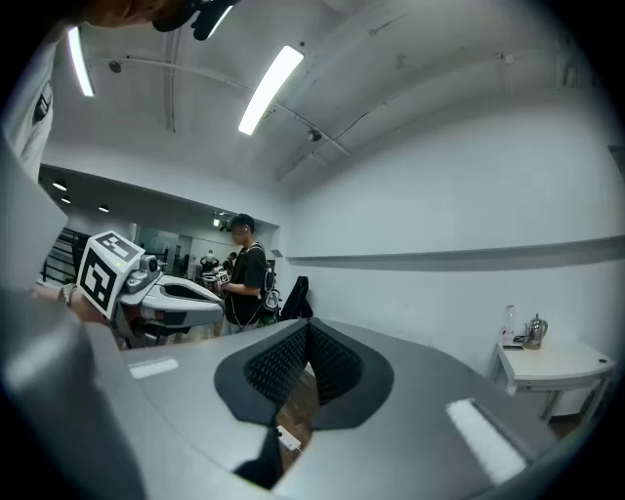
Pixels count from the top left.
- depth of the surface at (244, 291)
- about 1.07 metres
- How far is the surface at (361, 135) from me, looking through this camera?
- about 1.75 metres
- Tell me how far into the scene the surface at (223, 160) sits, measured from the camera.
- about 2.45 metres
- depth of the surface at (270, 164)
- about 2.96 metres
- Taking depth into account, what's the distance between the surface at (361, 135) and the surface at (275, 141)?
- about 1.49 metres
